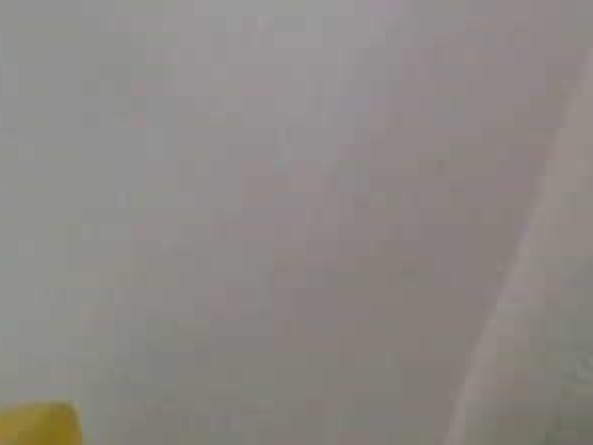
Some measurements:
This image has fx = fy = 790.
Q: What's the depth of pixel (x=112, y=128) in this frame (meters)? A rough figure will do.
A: Roughly 0.15 meters.
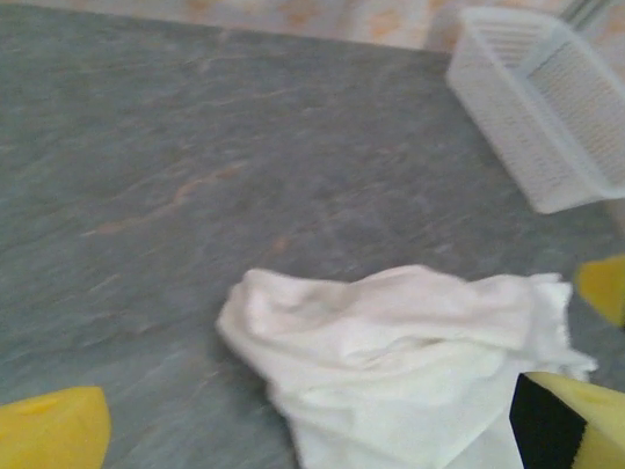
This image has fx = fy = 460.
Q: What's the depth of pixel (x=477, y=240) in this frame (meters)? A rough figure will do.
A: Roughly 0.58 meters.
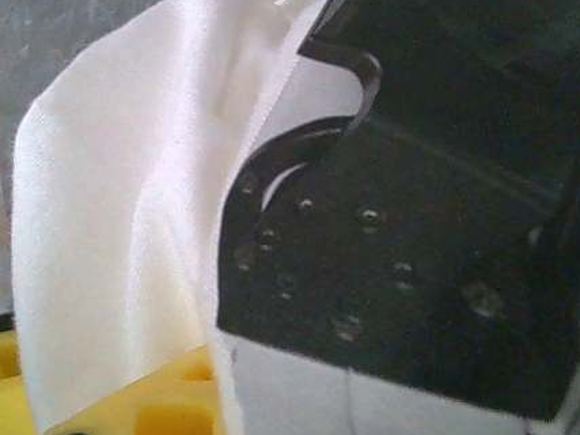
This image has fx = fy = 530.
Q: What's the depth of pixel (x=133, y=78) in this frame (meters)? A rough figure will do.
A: Roughly 0.11 meters.
